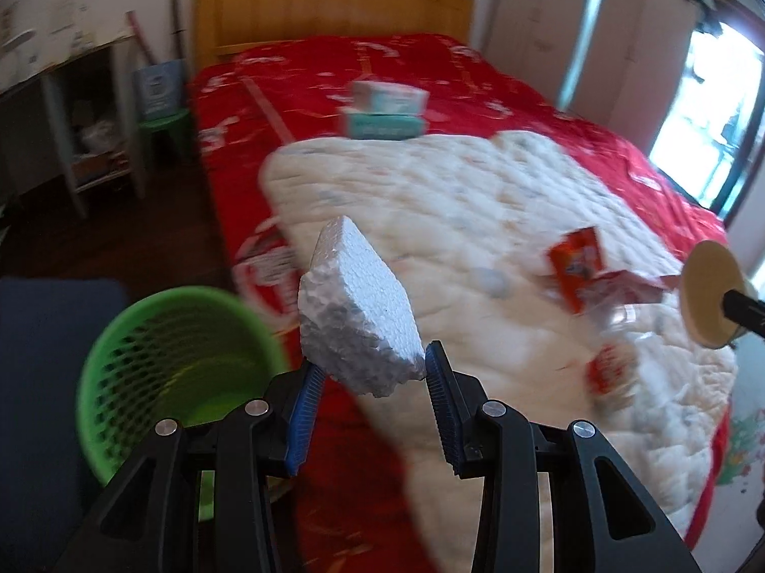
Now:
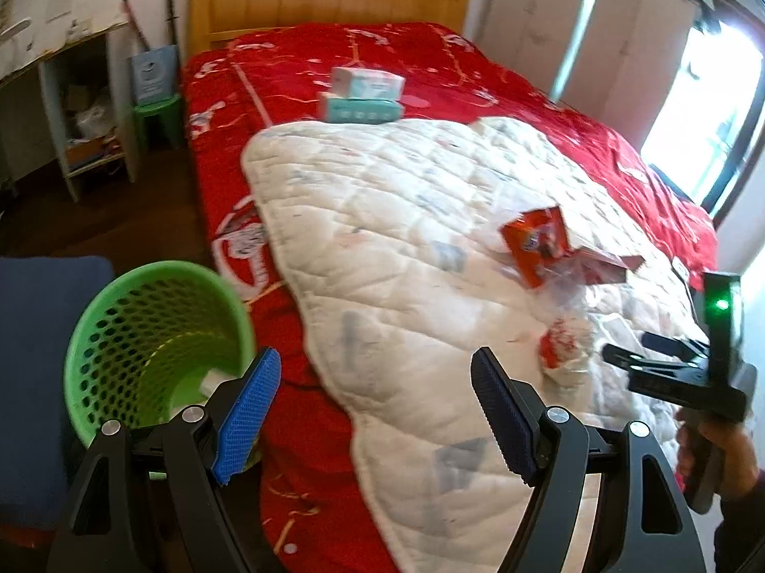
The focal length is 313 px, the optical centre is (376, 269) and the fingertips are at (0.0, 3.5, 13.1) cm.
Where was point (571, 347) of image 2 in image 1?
[621, 372]
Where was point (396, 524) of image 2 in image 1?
[456, 559]
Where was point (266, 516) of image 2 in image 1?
[311, 556]
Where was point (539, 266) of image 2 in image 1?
[580, 289]
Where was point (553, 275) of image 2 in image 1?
[592, 296]
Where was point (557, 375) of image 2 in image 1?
[607, 400]
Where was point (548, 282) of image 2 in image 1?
[588, 305]
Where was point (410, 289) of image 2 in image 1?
[461, 320]
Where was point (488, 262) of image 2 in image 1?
[530, 286]
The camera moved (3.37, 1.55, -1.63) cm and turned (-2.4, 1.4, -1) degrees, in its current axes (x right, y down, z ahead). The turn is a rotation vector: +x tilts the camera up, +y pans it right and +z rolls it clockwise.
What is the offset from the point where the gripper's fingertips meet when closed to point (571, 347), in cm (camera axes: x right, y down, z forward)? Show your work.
In image 1: (621, 372)
Lens distortion: too large to triangulate
Depth by eye ≈ 20.3 cm
Right of the camera ≈ 15.2 cm
Down from the camera ≈ 6.1 cm
From the fingertips = (right, down, depth) − fingertips = (15.2, 6.1, 20.3) − (0.0, 3.5, 13.1) = (15.2, 2.6, 7.2) cm
Between the fingers? no
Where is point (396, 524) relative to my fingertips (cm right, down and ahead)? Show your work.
In image 1: (456, 559)
Lens distortion: too large to triangulate
Depth by eye ≈ 16.9 cm
Right of the camera ≈ 1.5 cm
Down from the camera ≈ 18.4 cm
From the fingertips = (right, down, depth) − fingertips = (1.5, 18.4, 16.9) − (0.0, 3.5, 13.1) = (1.5, 14.9, 3.8) cm
Between the fingers? no
